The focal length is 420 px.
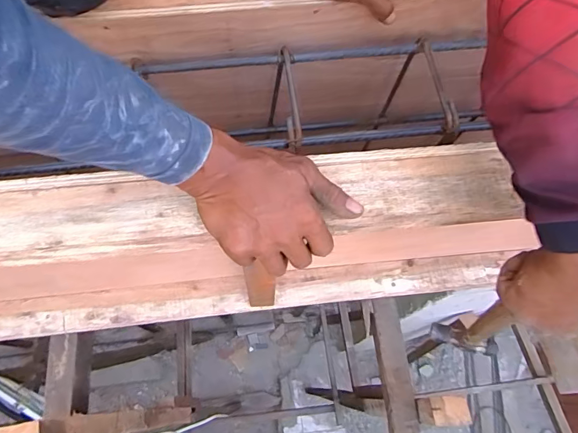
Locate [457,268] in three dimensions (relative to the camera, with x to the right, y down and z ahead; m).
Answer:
(0.299, 0.093, 0.756)

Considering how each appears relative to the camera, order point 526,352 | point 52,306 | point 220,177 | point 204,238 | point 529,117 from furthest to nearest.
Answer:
1. point 526,352
2. point 52,306
3. point 204,238
4. point 220,177
5. point 529,117

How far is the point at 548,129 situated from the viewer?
0.272m

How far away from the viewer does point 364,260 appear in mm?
760

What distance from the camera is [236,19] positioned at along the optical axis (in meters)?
0.491

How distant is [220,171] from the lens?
1.086ft

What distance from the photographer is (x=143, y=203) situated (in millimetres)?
369

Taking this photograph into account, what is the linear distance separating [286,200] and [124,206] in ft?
0.485

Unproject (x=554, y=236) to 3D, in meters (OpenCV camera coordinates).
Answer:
(0.195, 0.015, 0.315)

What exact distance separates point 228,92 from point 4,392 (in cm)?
131.3

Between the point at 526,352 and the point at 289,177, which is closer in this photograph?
the point at 289,177

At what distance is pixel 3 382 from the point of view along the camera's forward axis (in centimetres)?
133.3

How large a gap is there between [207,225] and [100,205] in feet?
0.336

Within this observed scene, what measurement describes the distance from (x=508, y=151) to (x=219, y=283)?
0.524 metres

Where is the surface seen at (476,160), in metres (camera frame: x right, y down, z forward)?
(0.177, -0.054, 0.402)

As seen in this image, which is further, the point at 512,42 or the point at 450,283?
the point at 450,283

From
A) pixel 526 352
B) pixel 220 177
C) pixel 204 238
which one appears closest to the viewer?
pixel 220 177

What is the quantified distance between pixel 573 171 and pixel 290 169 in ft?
0.637

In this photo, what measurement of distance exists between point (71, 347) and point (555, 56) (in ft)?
2.557

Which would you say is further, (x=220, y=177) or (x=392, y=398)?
(x=392, y=398)

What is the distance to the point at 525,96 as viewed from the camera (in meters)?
0.289

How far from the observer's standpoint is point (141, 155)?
292mm

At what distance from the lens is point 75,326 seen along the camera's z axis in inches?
27.13
